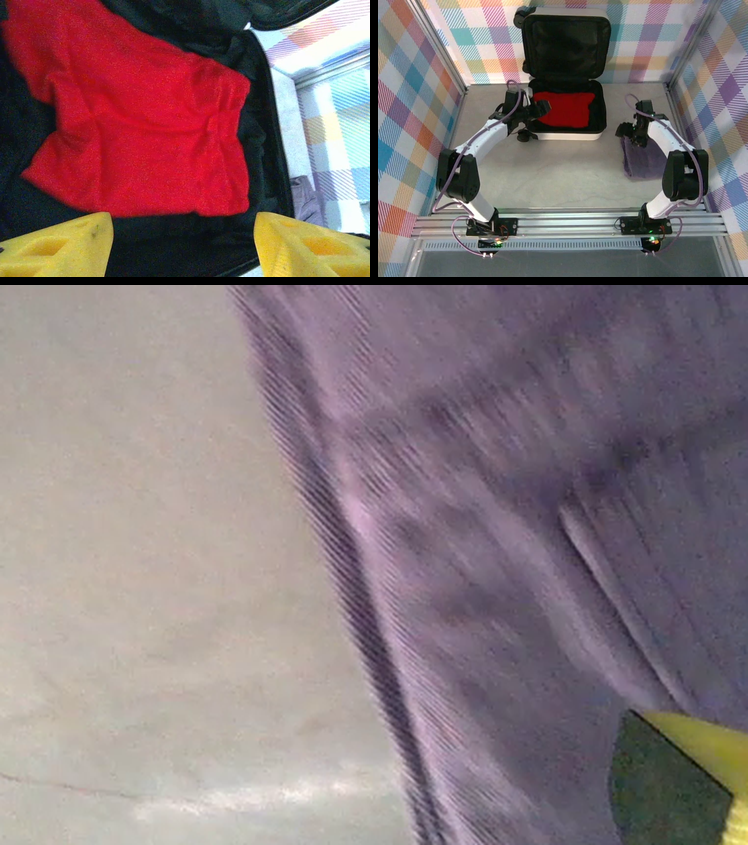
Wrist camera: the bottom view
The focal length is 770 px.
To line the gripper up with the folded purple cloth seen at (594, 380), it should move 0.056 metres to the right and 0.022 metres up.
